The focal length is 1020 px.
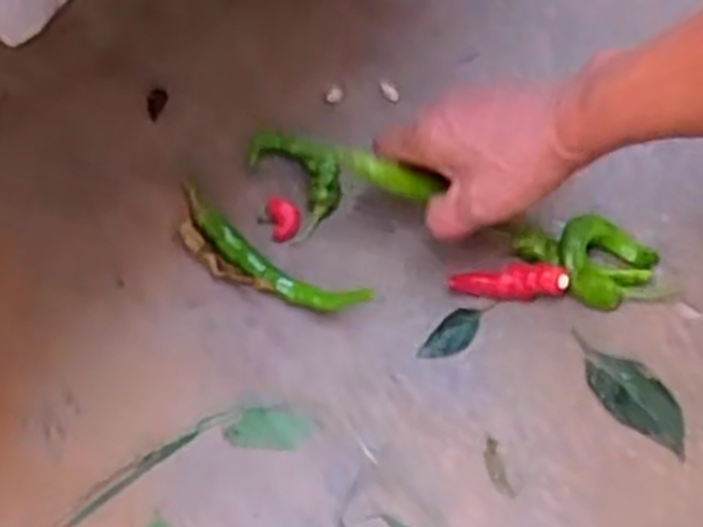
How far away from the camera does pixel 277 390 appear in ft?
1.857

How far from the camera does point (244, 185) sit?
0.620 m

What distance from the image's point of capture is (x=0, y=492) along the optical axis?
52.0 centimetres

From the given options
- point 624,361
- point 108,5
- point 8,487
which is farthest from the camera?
point 108,5

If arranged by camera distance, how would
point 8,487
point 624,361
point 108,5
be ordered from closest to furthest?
point 8,487
point 624,361
point 108,5

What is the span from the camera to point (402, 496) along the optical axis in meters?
0.540

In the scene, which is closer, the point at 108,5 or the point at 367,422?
the point at 367,422

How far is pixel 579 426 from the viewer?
56.0cm

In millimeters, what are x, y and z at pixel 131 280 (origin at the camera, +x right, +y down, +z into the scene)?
(-127, 10, 587)

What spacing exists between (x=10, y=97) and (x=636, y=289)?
1.305 feet

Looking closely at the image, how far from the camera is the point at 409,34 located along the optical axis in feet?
2.235

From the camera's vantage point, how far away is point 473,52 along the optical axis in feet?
2.234

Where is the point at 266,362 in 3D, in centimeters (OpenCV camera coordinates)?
(-4.8, 5.6, 57.4)

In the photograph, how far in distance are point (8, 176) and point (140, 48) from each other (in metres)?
0.119

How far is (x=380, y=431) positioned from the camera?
55.8cm

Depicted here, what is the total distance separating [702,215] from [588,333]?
0.117 m

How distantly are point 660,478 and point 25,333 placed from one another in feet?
1.157

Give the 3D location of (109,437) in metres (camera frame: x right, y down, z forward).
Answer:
(-0.129, 0.093, 0.540)

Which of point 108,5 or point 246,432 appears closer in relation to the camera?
point 246,432

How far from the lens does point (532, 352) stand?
1.910 ft

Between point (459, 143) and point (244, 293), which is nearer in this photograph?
point (459, 143)

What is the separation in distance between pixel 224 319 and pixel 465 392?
142 mm

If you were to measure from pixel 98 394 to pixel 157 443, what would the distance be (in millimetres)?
44
